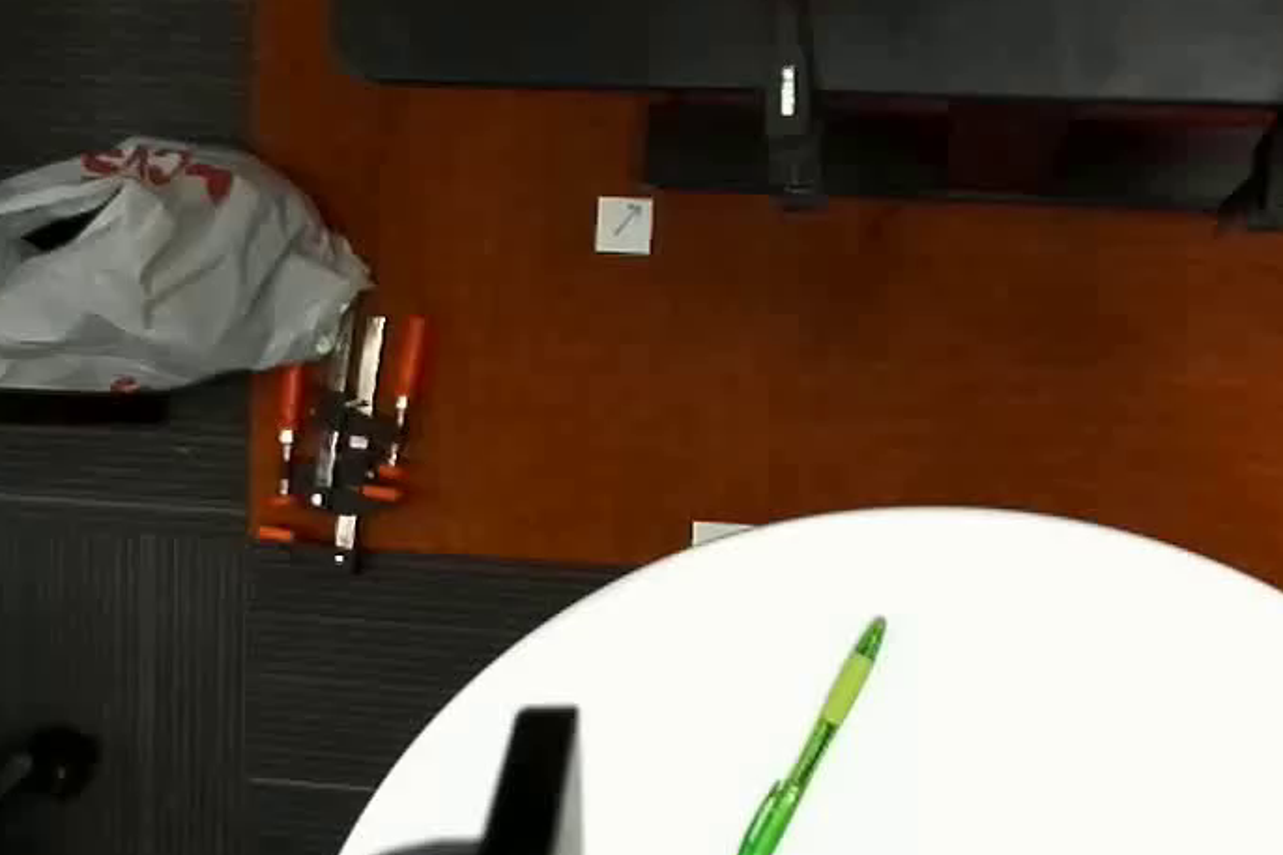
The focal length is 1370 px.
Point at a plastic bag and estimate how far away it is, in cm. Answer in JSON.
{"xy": [118, 272], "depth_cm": 108.9}
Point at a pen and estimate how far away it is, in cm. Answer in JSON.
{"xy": [810, 758], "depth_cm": 59.4}
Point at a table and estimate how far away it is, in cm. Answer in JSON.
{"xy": [1072, 674], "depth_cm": 57.5}
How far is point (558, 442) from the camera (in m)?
1.356
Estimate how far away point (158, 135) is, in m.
1.356
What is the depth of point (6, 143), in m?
1.376
